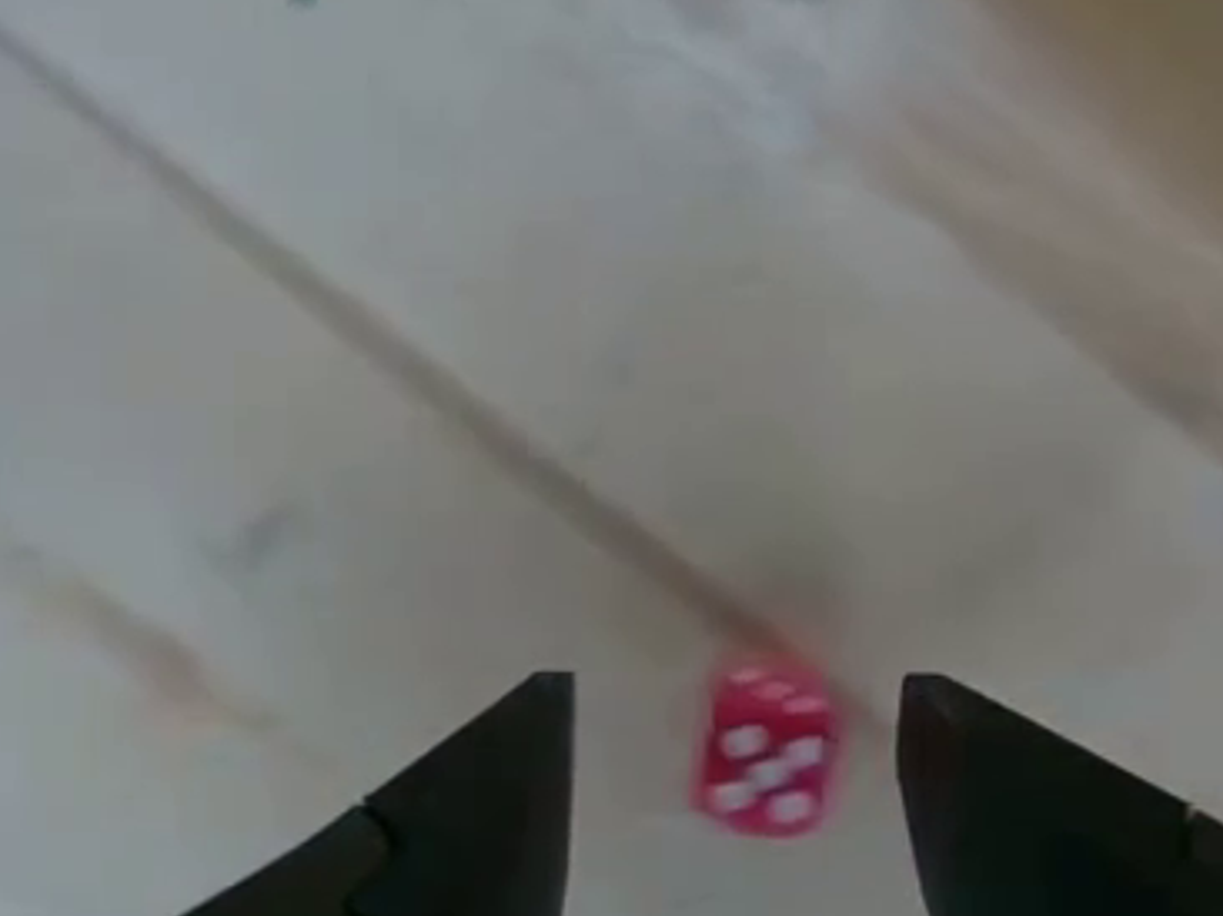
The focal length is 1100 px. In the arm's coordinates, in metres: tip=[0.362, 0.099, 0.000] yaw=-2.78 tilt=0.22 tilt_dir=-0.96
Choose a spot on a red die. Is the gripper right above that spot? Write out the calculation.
Red die: at (763, 770)
Where the gripper would land: (747, 684)
Gap right in the picture ≈ 0.002 m
Gap up in the picture ≈ -0.011 m
Picture right, in the arm's axes = (cos(yaw), sin(yaw)) = (cos(-2.78), sin(-2.78)) = (-0.935, -0.354)
Picture up, in the arm's axes = (-sin(yaw), cos(yaw)) = (0.354, -0.935)
Move = gap right × picture right + gap up × picture up = 0.002 × (-0.935, -0.354) + (-0.011) × (0.354, -0.935) = (-0.006, 0.010) m
Target = tip + move = (0.362, 0.099) + (-0.006, 0.010) = (0.356, 0.109) m
Length of the move = √((-0.006)² + 0.010²) = 0.012 m
Lined up (within 0.02 m)? 0.012 < 0.02, so yes
